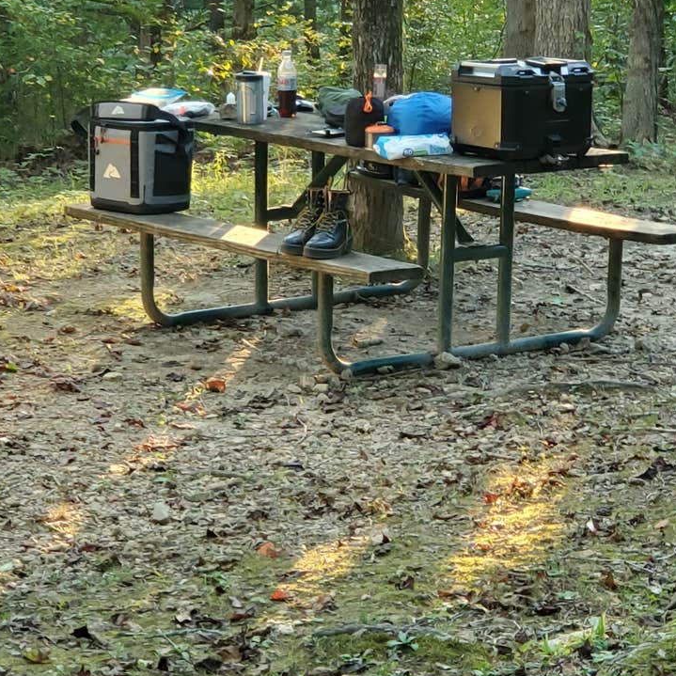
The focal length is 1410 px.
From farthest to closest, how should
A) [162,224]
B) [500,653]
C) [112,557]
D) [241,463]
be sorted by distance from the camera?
1. [162,224]
2. [241,463]
3. [112,557]
4. [500,653]

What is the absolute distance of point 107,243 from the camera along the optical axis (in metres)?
10.0

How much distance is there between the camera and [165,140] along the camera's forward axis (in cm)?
764

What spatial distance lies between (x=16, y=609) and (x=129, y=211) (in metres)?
3.59

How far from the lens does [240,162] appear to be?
13.6 meters

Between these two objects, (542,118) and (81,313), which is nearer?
(542,118)

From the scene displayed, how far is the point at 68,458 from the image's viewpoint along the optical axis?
19.6 ft

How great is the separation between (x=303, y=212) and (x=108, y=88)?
825cm

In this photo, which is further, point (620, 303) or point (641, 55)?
point (641, 55)

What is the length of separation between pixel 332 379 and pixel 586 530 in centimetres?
217

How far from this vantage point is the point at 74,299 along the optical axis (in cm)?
857

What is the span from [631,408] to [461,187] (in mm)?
1970

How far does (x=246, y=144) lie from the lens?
1459 cm

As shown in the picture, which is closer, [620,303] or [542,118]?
[542,118]

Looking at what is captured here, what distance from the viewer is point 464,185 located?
7.90 meters

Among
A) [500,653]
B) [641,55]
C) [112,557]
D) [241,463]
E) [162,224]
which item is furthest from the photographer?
[641,55]

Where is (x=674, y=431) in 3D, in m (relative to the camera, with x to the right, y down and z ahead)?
(1.48, 0.41, 6.14)

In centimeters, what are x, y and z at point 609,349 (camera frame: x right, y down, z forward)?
(144, 6, 746)

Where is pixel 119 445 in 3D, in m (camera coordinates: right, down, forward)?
(-0.95, 0.47, 6.15)

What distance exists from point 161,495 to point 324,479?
0.66 metres

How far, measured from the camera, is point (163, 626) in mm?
4451

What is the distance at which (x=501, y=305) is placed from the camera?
289 inches

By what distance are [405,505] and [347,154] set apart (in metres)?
2.34
